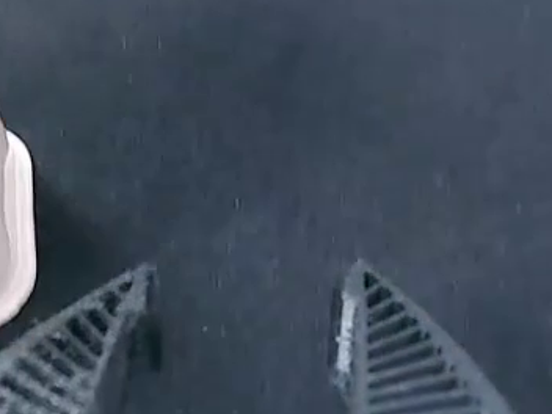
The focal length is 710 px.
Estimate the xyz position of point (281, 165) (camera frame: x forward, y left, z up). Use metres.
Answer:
(0.210, -0.002, 0.012)

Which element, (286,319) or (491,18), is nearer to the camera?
(286,319)

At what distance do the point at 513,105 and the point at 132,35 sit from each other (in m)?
0.122

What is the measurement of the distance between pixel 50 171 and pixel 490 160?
0.128m

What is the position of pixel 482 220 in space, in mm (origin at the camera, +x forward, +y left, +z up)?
(204, -56, -3)

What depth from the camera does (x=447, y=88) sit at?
0.738 feet

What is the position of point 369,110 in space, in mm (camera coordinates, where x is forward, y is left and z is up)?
(220, -28, 29)

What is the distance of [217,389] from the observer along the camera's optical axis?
0.179 metres

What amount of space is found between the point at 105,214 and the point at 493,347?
10.7 cm

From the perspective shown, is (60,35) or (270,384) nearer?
(270,384)

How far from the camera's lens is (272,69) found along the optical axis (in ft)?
0.741

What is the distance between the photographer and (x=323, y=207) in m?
0.204

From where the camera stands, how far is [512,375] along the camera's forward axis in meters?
0.185

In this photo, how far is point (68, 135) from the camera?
0.211 meters

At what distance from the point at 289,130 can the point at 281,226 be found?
32 mm

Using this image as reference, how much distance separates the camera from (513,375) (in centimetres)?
18.4

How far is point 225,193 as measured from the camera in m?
0.204

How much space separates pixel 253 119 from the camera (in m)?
0.217

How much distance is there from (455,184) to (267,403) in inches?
3.22

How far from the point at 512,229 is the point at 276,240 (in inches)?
2.51
